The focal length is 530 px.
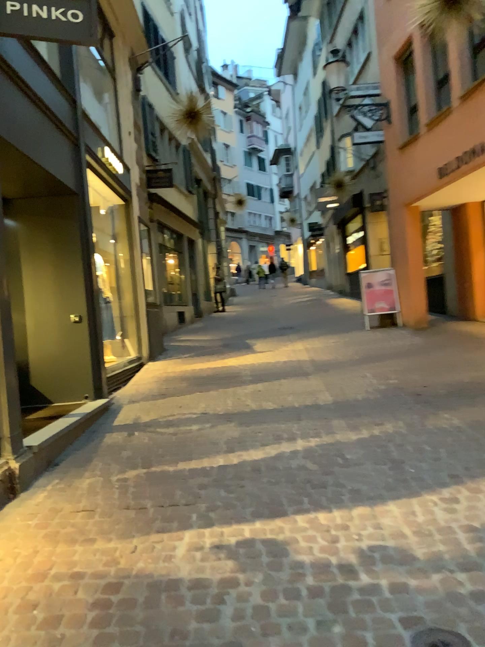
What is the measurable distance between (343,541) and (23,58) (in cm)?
425

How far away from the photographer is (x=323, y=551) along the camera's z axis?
8.14 feet

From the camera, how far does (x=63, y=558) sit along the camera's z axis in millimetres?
2572

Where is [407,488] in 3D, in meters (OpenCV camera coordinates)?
(0.96, 0.99, 3.09)

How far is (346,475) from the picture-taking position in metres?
3.37

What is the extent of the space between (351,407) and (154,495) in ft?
7.69

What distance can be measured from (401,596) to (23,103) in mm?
4253

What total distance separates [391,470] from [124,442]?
2.16 m

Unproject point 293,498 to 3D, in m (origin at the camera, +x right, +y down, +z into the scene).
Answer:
(0.30, 1.05, 3.10)

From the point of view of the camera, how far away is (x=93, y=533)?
111 inches

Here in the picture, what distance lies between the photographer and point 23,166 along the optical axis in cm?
464

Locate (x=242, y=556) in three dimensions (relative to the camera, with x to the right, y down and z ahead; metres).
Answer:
(0.01, 1.12, 2.49)

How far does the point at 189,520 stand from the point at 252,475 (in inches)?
28.0

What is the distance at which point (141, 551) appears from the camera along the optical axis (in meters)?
2.59

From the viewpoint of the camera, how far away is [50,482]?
11.7 feet

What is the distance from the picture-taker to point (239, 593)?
2193mm

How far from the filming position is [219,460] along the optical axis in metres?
3.84
